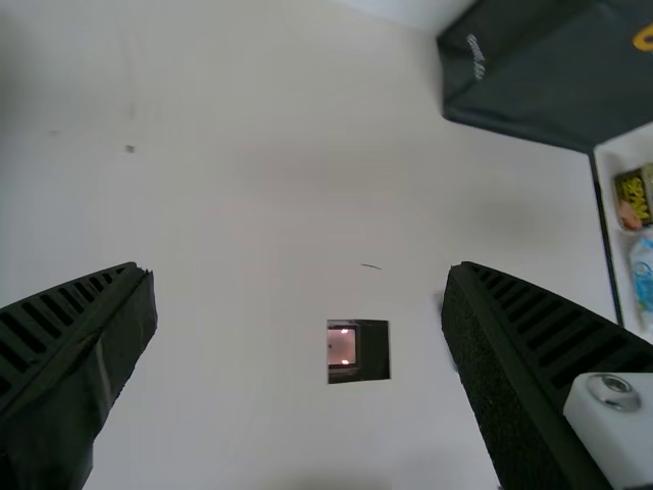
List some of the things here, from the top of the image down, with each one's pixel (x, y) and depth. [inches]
- black bag: [575, 75], 18.5 in
- yellow and black package: [634, 189], 24.7 in
- blue and white package: [641, 256], 24.1 in
- small black square: [357, 349], 15.9 in

